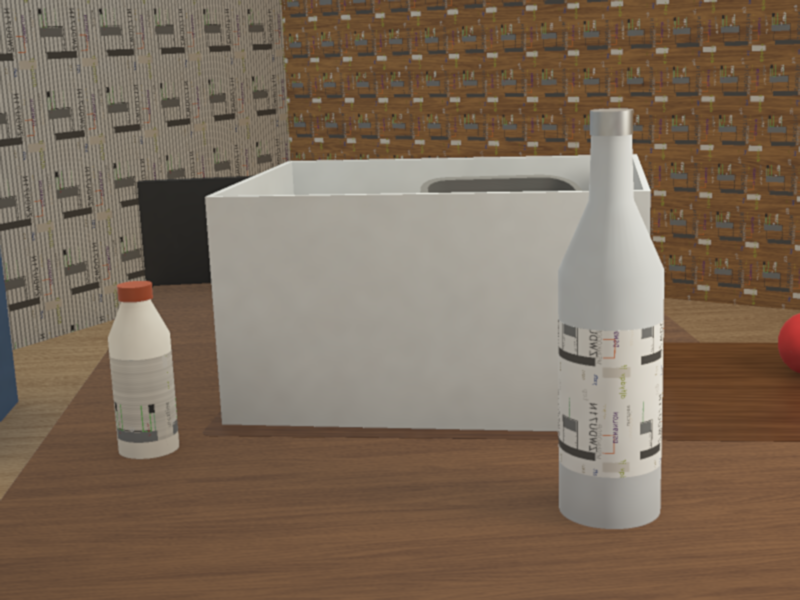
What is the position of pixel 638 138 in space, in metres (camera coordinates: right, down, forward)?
(0.919, -0.622, 4.370)

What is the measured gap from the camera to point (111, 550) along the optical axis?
2.709 feet

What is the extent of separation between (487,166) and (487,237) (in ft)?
0.97

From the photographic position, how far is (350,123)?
5.06 m

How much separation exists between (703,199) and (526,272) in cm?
345.3

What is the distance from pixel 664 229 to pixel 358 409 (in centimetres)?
351.2

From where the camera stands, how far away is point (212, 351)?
1354 mm

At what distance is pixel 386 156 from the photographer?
4999 mm

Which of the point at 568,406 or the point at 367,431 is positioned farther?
the point at 367,431

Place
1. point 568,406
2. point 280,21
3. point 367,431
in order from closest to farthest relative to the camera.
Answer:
point 568,406 < point 367,431 < point 280,21

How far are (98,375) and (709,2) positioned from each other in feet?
11.18

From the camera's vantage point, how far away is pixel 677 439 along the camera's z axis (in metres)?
1.01

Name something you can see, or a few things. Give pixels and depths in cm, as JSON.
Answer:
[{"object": "bottle", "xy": [142, 376], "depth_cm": 99.2}]

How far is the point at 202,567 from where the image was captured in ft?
2.60

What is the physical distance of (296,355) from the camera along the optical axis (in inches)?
41.84

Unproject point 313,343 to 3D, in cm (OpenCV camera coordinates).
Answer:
(-8.1, 4.1, 105.7)

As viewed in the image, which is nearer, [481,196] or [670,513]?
[670,513]

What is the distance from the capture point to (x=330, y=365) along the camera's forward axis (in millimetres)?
1060
